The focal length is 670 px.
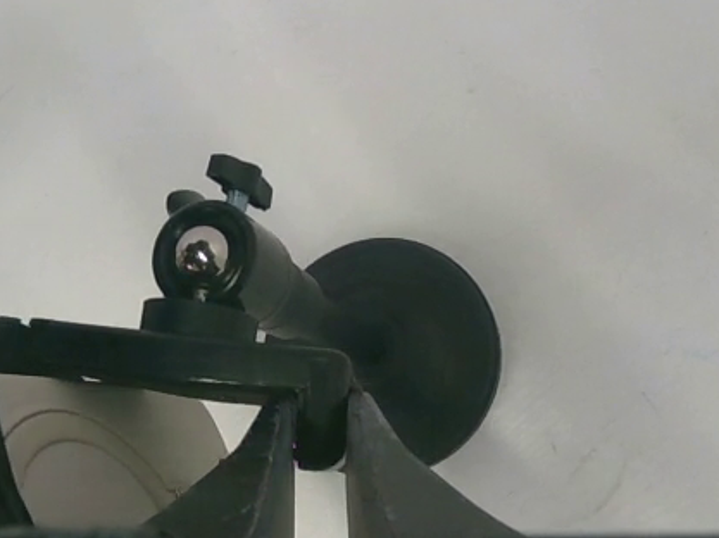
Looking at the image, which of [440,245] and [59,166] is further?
[59,166]

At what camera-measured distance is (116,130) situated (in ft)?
1.320

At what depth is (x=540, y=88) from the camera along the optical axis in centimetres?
33.7

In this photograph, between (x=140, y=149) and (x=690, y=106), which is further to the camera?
(x=140, y=149)

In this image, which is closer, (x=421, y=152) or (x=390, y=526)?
(x=390, y=526)

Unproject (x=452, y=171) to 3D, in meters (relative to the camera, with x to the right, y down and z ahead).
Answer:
(0.045, -0.047, 0.337)

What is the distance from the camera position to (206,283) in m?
0.147

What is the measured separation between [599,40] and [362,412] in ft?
0.901

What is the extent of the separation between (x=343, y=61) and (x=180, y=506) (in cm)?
32.2

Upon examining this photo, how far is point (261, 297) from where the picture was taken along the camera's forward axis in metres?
0.157

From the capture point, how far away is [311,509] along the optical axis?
12.03 inches

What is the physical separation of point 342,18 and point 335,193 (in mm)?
103

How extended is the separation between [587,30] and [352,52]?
0.388 feet

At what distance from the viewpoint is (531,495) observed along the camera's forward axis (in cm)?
28.3

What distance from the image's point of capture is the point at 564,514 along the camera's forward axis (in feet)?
0.910

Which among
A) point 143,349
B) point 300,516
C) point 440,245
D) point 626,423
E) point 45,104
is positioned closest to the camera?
point 143,349

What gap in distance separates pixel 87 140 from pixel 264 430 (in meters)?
0.342

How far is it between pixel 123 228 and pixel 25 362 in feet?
0.847

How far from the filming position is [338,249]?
324 millimetres

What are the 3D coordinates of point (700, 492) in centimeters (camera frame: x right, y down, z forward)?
(13.7, 9.0, 26.8)

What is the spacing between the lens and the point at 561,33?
34.3 cm

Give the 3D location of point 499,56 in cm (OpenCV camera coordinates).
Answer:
(6.9, -10.5, 34.9)

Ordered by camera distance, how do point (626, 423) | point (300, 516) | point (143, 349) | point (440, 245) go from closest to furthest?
1. point (143, 349)
2. point (626, 423)
3. point (300, 516)
4. point (440, 245)
